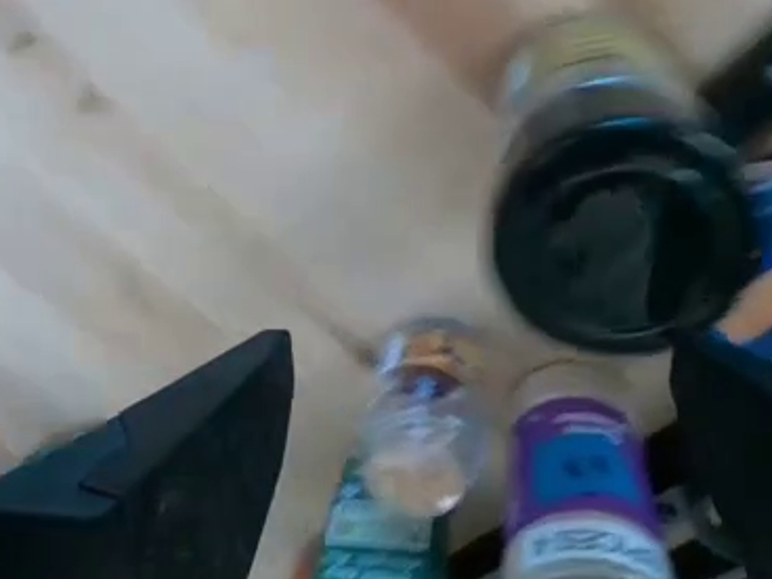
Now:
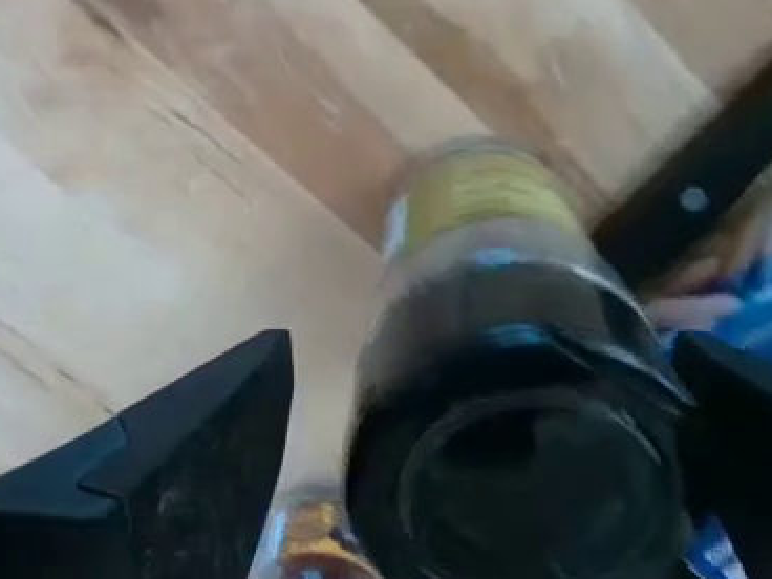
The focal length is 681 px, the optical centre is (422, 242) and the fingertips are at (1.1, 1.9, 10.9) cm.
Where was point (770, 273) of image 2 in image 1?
out of view
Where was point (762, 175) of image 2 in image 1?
out of view
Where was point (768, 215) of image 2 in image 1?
out of view
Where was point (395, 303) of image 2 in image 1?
[527, 123]
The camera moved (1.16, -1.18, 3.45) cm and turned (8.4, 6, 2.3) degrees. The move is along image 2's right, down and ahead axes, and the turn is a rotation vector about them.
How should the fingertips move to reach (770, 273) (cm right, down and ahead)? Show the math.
Match in image 1: out of view, so can't triangulate
Depth by eye ≈ 14.4 cm
Right of the camera = (x - centre x) * depth / focal length = (770 - 422) * 14.4 / 681 = 7.4 cm
Down from the camera = (y - centre y) * depth / focal length = (273 - 242) * 14.4 / 681 = 0.7 cm
From the fingertips = (right, down, depth) - fingertips = (7.4, 0.7, 14.4) - (1.1, 1.9, 10.9) = (6.3, -1.2, 3.5) cm
Would the fingertips close on that exact spot? no
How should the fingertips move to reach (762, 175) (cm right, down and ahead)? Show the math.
Match in image 1: out of view, so can't triangulate
Depth by eye ≈ 16.2 cm
Right of the camera = (x - centre x) * depth / focal length = (762 - 422) * 16.2 / 681 = 8.1 cm
Down from the camera = (y - centre y) * depth / focal length = (175 - 242) * 16.2 / 681 = -1.6 cm
From the fingertips = (right, down, depth) - fingertips = (8.1, -1.6, 16.2) - (1.1, 1.9, 10.9) = (7.0, -3.5, 5.3) cm
Would the fingertips close on that exact spot? no
